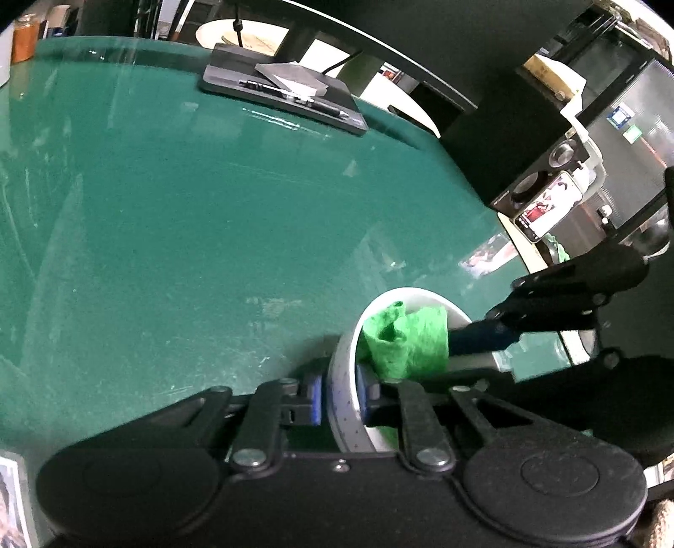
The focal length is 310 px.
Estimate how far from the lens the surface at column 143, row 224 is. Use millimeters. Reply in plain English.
The distance between the lens and the surface at column 143, row 224 is 161 millimeters.
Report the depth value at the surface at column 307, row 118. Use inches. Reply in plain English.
The distance from the camera to the surface at column 307, row 118 is 13.4 inches.
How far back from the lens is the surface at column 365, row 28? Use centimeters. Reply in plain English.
Along the camera's viewing axis, the surface at column 365, row 28 is 27.2 centimeters out.
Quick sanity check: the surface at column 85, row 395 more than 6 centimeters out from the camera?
Yes
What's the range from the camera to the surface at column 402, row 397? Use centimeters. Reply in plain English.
The depth of the surface at column 402, row 397 is 9.5 centimeters.
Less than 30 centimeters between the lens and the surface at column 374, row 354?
Yes
